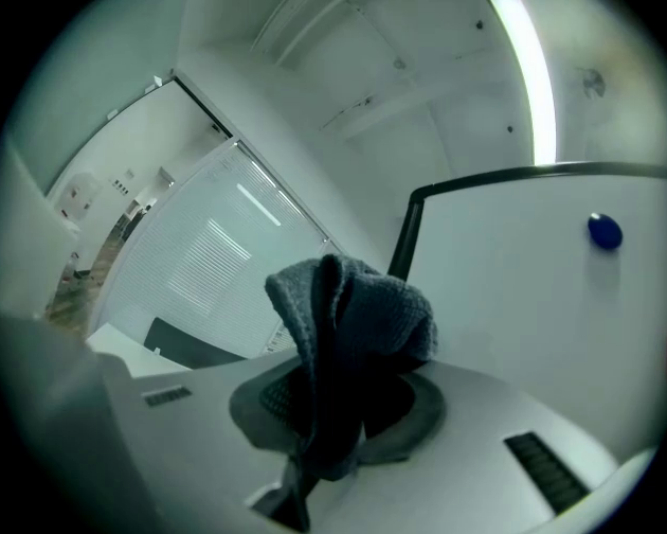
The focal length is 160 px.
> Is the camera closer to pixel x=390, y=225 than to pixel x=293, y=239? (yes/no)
no
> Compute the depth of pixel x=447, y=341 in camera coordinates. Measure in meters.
~0.08 m
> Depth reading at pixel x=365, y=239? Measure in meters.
~2.15 m
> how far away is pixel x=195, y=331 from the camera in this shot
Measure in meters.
~0.92 m
